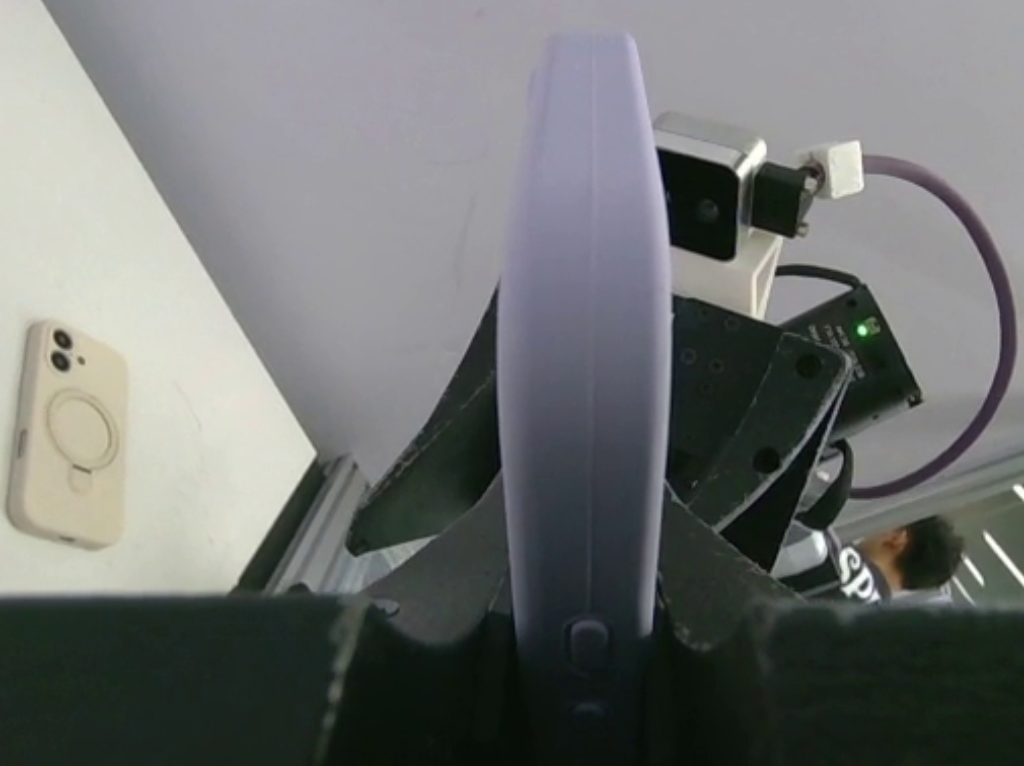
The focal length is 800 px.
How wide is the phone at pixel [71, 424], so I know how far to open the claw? ~76 millimetres
